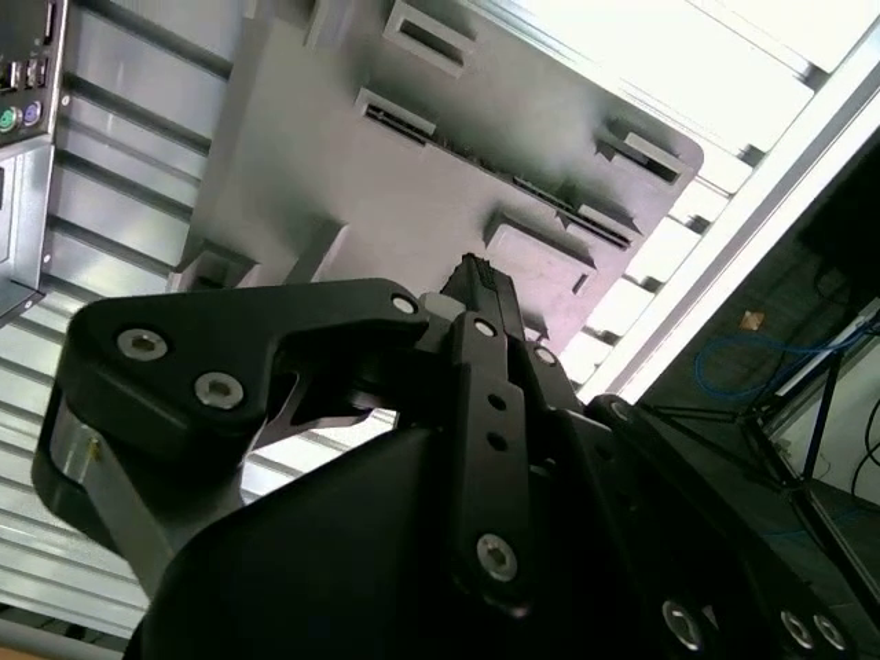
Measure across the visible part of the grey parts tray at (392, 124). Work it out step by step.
Real span: about 22.4 cm
Opposite edges: (222, 112), (666, 212)
Apparent span = sqrt((666 - 222)^2 + (212 - 112)^2) = 455 px
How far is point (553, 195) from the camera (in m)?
0.272
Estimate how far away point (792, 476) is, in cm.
107.4
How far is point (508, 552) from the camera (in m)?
0.067
